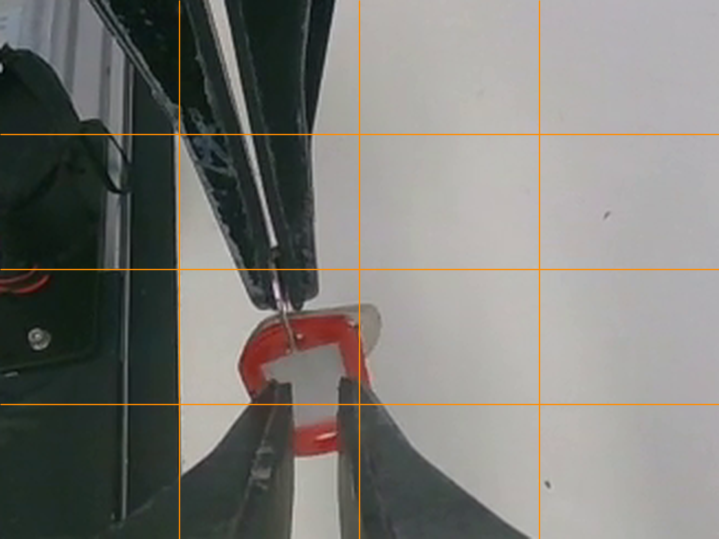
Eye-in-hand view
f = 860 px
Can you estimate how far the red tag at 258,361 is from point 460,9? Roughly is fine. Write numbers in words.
Twenty-two inches.
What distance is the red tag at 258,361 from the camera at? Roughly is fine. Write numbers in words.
Six inches.
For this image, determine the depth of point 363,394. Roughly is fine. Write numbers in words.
Five inches.
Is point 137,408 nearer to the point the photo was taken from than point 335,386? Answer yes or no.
No.
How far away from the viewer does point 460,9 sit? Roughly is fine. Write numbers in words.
Twenty-six inches.
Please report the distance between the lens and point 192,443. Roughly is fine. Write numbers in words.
Nineteen inches.
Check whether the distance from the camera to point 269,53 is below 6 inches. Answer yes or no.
Yes.
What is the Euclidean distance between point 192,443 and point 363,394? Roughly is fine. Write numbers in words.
Fourteen inches.
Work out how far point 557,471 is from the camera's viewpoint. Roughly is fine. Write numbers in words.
Eighteen inches.
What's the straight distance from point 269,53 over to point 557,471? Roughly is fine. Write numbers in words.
Fifteen inches.
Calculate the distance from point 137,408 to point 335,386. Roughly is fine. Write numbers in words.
Fifteen inches.
